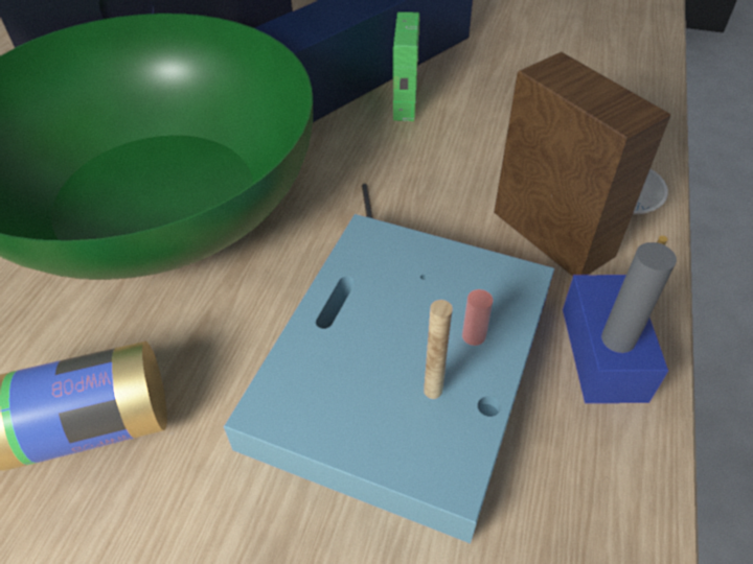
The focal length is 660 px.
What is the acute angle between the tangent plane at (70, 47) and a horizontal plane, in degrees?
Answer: 82
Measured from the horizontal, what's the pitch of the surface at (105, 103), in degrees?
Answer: 46
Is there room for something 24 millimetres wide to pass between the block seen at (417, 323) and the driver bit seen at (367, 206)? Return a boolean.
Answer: false
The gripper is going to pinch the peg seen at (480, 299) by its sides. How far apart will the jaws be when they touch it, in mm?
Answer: 13
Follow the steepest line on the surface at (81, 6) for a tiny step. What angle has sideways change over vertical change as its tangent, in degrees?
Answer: 0
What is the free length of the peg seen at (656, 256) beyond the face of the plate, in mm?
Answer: 66
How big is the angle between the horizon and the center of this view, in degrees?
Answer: 49
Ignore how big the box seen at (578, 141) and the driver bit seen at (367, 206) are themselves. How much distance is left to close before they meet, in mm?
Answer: 86
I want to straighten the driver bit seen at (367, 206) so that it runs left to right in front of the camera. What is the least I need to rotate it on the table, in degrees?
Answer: 83
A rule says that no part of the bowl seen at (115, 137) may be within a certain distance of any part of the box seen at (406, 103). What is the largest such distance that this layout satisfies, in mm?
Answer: 79
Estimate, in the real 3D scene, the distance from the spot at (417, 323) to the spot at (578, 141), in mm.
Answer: 136
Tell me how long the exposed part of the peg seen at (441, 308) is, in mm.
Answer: 69
